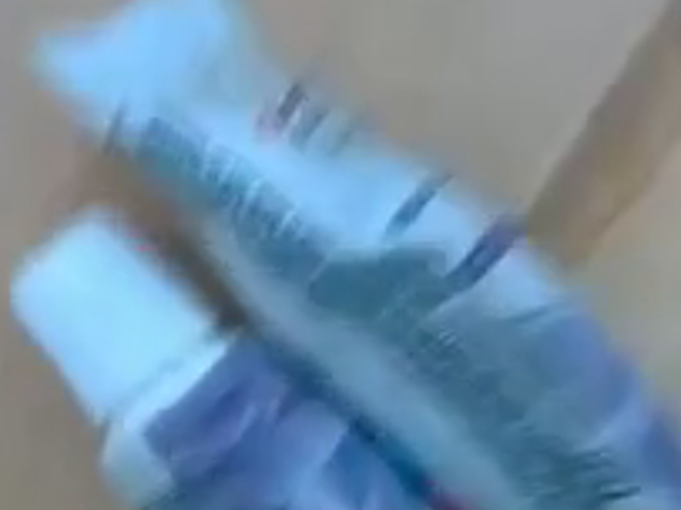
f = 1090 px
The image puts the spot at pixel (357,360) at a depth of 11.5 centimeters.
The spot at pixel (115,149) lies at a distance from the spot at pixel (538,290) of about 5.4 centimeters.
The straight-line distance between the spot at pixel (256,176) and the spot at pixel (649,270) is 5.2 centimeters.
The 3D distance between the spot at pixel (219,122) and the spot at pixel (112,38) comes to 1.9 centimeters.
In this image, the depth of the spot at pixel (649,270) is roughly 13.6 centimeters.
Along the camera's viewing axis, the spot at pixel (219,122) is 11.9 centimeters out.
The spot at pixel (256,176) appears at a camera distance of 11.5 centimeters.
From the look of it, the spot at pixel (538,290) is 11.5 centimeters from the camera.
